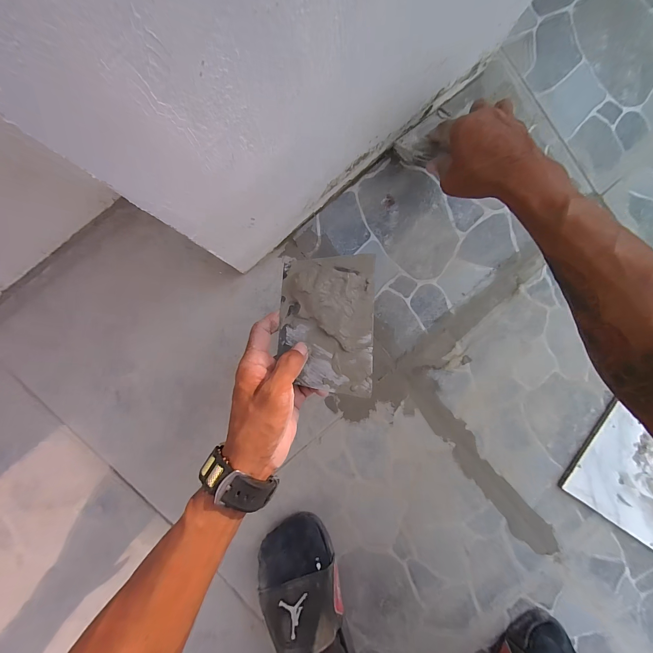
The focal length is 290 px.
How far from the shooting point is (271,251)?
406 millimetres

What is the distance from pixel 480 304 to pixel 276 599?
0.49 meters

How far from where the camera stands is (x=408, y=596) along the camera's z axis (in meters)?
0.44

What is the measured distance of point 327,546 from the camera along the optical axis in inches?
16.20

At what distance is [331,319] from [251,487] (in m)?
0.16

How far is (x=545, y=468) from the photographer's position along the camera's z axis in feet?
1.48

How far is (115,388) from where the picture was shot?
0.40m

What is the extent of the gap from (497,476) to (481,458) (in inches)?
1.45

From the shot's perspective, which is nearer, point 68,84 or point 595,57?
point 68,84

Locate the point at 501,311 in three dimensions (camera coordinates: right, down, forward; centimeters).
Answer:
(26.5, -2.3, 44.0)

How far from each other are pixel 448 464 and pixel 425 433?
0.197ft

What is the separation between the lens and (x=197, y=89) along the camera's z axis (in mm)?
128

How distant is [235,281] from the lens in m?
0.41

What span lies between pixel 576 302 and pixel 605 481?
0.39 metres

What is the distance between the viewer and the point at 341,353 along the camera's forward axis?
28.1 cm

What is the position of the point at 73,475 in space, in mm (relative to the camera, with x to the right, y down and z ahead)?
(-343, 202, 394)

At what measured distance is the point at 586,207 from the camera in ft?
0.75

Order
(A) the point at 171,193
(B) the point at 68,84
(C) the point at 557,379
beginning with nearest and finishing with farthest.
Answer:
(B) the point at 68,84, (A) the point at 171,193, (C) the point at 557,379

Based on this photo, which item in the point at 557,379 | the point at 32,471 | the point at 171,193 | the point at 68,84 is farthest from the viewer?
the point at 557,379

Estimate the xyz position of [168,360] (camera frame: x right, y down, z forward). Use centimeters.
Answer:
(-22.0, 4.7, 40.3)

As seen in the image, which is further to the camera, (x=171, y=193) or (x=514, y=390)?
(x=514, y=390)

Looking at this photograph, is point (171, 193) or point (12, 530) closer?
point (171, 193)

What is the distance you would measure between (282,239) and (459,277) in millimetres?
265
